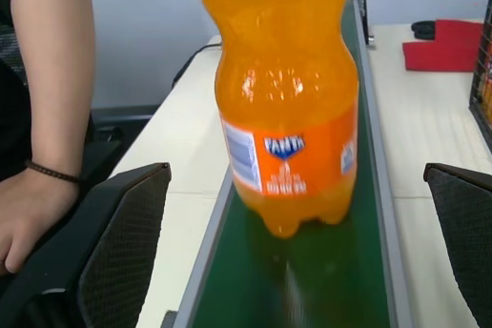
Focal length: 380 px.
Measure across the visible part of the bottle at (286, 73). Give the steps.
Physical span ≈ 6.2 cm
Endpoints: (216, 85), (355, 63)
Span in the image = √((355 - 216)² + (85 - 63)²) = 141 px
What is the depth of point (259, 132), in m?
0.15
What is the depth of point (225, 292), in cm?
15.8
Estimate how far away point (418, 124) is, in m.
0.36
